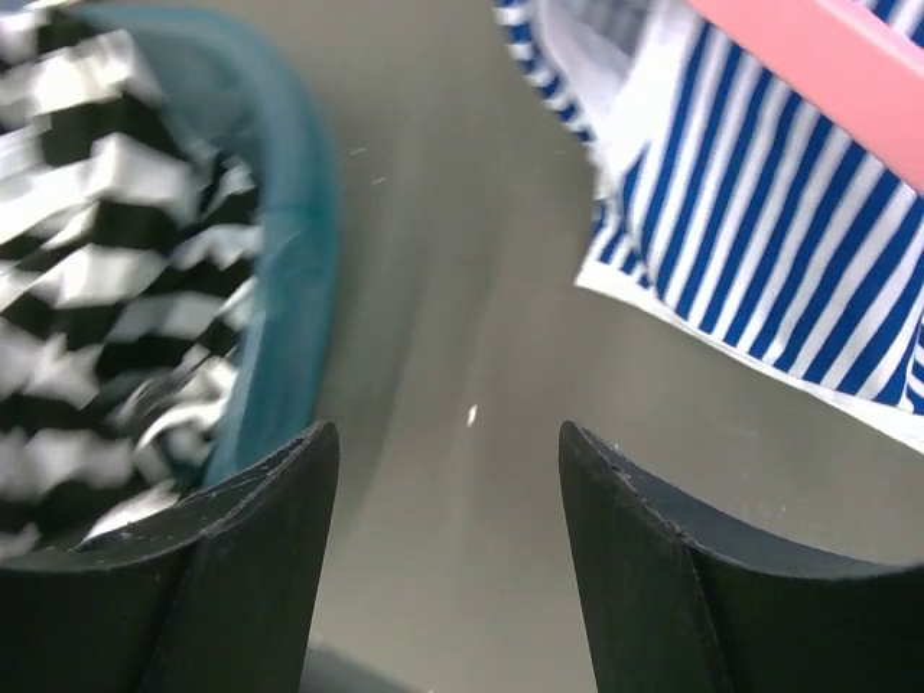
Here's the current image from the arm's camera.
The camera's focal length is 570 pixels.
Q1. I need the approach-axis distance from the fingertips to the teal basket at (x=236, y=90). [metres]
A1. The teal basket at (x=236, y=90) is 0.136 metres ahead.

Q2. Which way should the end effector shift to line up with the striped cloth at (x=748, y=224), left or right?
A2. Right.

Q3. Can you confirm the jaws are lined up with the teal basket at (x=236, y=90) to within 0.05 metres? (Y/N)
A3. N

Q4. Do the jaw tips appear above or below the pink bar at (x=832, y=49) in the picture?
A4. In the picture, the jaw tips are below the pink bar at (x=832, y=49).

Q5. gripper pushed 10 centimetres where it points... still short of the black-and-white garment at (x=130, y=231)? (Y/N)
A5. N

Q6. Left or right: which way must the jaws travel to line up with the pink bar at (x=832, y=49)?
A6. Right, I think.

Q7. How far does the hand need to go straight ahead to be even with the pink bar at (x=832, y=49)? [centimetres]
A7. 3.3 centimetres along the approach axis.

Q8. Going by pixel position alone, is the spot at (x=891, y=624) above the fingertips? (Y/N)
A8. N.

